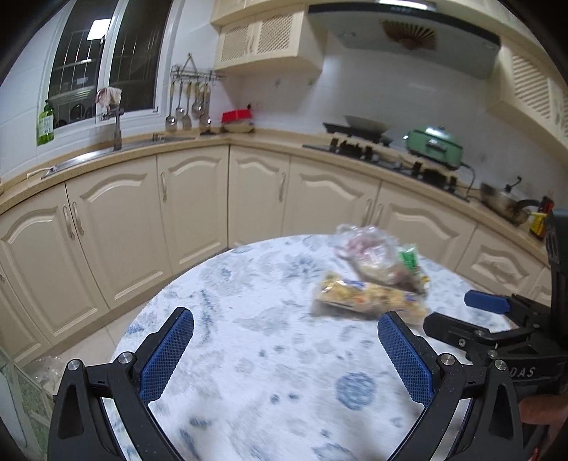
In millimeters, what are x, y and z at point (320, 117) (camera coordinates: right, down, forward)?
(224, -889, 1383)

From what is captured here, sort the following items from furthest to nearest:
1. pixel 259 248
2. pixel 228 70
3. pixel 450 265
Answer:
1. pixel 228 70
2. pixel 450 265
3. pixel 259 248

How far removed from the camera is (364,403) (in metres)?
0.168

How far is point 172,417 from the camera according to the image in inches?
5.17

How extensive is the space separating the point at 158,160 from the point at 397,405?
1.134 m

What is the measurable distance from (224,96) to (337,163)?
137.3cm

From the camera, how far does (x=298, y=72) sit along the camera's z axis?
1.314m

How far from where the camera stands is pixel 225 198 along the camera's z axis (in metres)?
1.312

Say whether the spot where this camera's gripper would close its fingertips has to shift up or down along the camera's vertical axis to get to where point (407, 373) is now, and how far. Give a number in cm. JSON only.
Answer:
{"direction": "down", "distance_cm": 2.0}

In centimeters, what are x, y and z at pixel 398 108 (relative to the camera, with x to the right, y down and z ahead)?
(67.0, -83.2, 106.9)

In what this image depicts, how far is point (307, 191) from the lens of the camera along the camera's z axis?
1002 millimetres

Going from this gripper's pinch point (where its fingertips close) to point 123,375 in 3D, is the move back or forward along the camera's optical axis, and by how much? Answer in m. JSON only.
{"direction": "back", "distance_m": 0.077}

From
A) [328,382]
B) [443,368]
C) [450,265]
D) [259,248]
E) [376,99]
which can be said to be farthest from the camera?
[376,99]

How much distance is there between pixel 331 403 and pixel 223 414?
0.098 meters

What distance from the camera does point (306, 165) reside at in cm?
95.6

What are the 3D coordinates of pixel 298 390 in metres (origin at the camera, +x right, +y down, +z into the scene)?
(0.010, 0.134, 0.179)

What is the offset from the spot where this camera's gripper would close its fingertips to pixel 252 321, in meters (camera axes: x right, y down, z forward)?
(-0.040, 0.051, 0.115)

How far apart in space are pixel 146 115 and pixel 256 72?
0.918 meters

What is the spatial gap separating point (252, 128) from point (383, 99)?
41.44 inches

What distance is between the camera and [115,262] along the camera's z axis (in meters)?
0.857

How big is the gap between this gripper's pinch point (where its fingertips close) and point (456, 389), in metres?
0.101

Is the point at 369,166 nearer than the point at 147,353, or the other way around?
the point at 147,353

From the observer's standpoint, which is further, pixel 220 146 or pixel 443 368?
pixel 220 146

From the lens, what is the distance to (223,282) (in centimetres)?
29.7

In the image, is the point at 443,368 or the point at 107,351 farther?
the point at 107,351

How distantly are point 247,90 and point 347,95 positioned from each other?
0.900m

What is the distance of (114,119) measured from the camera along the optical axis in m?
0.949
